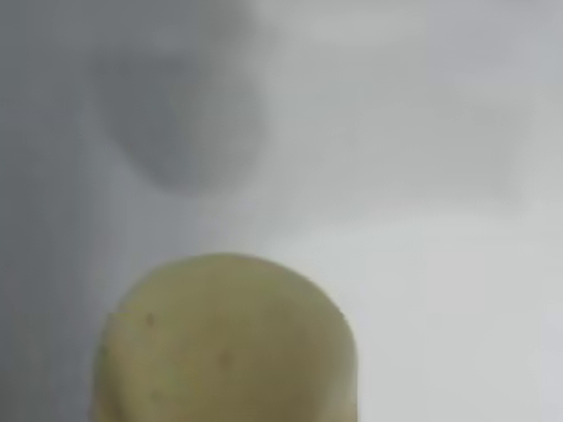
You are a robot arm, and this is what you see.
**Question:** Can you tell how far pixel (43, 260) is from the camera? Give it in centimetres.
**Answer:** Pixel (43, 260) sits about 25.7 cm away.

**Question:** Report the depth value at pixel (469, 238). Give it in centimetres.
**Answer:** Estimated at 23.0 cm.

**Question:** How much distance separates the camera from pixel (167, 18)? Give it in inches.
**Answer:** It's about 9.4 in away.

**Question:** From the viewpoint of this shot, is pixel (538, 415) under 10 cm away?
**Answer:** nope

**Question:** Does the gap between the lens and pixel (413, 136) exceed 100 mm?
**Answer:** yep

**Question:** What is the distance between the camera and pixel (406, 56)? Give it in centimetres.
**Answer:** Close to 22.7 cm.

